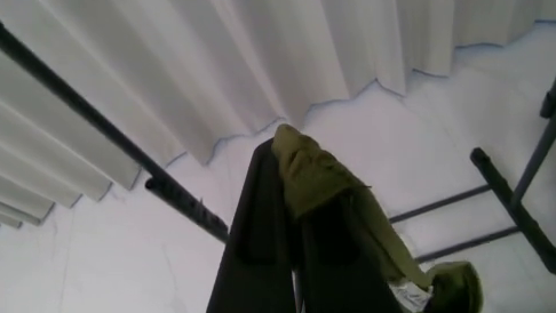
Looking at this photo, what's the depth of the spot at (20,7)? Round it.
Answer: 92 centimetres
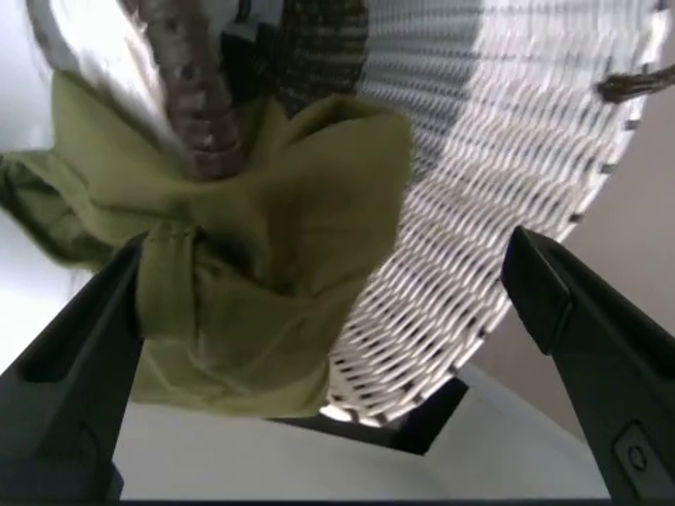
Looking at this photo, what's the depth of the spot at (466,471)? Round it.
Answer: 95 centimetres
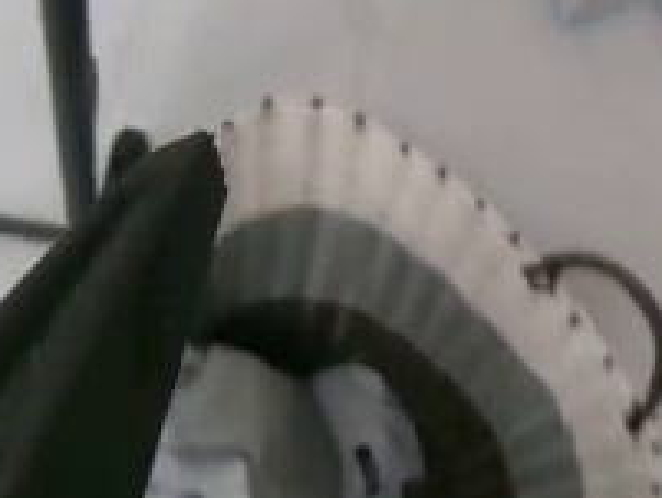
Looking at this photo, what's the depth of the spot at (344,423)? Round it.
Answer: 113 centimetres
